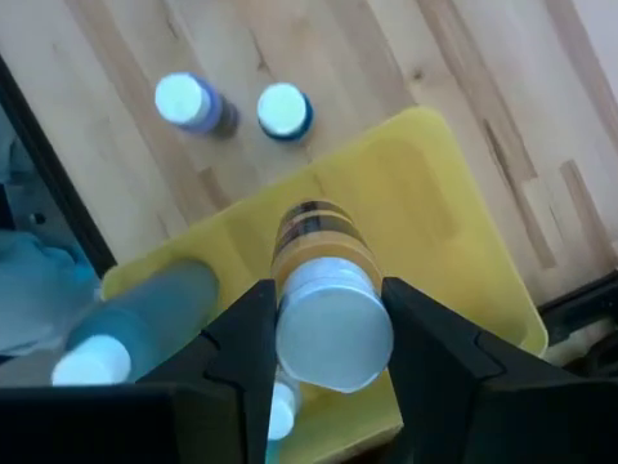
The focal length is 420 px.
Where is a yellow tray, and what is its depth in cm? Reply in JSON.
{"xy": [395, 178], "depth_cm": 32.9}
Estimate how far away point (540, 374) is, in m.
0.061
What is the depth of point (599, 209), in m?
0.320
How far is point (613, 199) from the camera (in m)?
0.319
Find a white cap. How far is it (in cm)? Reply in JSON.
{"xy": [95, 365], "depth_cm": 18.8}
